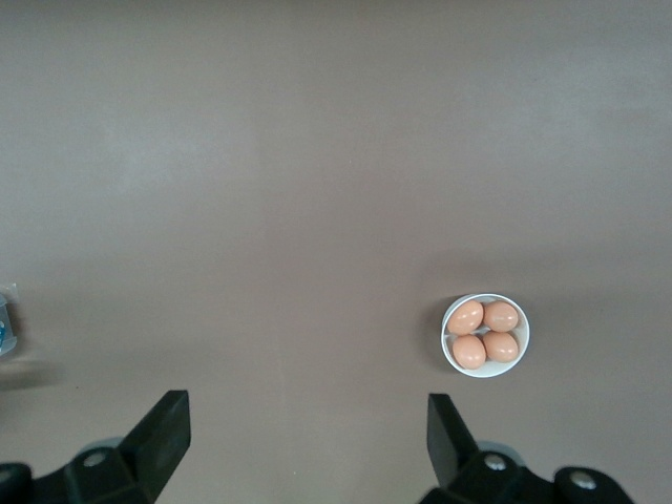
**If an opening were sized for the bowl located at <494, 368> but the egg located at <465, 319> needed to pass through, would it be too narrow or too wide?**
Too wide.

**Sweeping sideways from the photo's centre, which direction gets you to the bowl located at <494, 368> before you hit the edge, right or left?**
Right.

